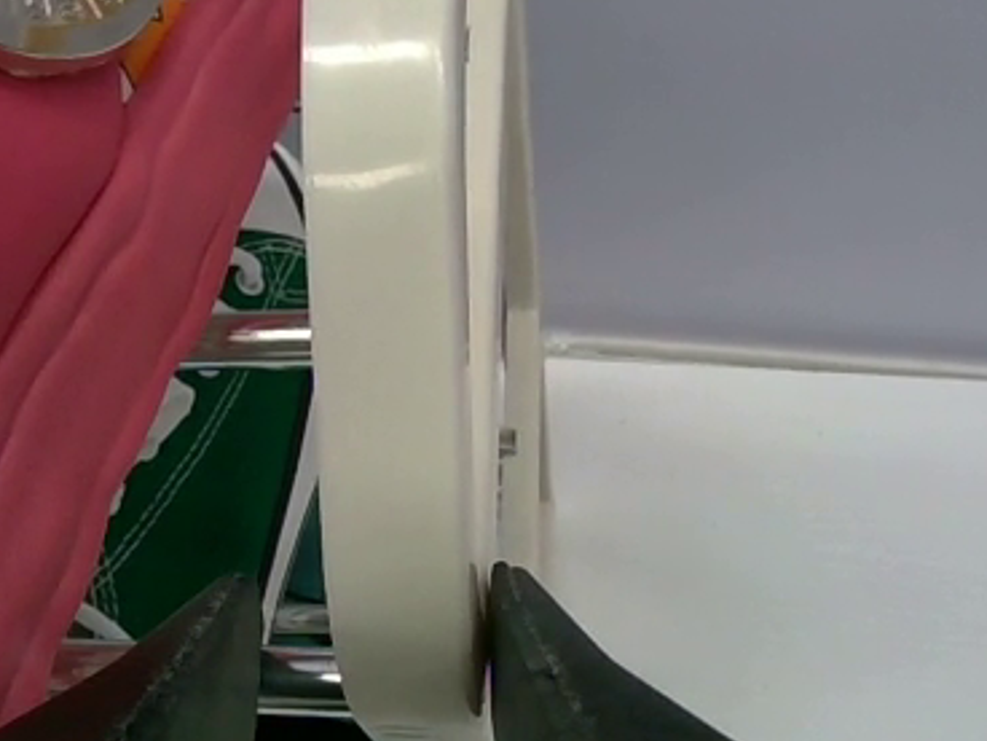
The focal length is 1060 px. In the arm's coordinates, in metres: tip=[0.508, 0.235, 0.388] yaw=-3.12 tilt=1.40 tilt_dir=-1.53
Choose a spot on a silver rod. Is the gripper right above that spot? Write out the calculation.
Silver rod: pixel (258, 339)
Where the gripper would land: (373, 593)
Gap right in the image ≈ -0.018 m
Gap up in the image ≈ 0.044 m
Image right, in the arm's axes = (cos(yaw), sin(yaw)) = (cos(-3.12), sin(-3.12)) = (-1.000, -0.022)
Image up, in the arm's axes = (-sin(yaw), cos(yaw)) = (0.022, -1.000)
Move = gap right × image right + gap up × image up = -0.018 × (-1.000, -0.022) + 0.044 × (0.022, -1.000) = (0.019, -0.044) m
Target = tip + move = (0.508, 0.235) + (0.019, -0.044) = (0.527, 0.191) m
Distance to move = √(0.019² + (-0.044)²) = 0.048 m
Lined up (within 0.02 m)? 0.048 ≥ 0.02, so no
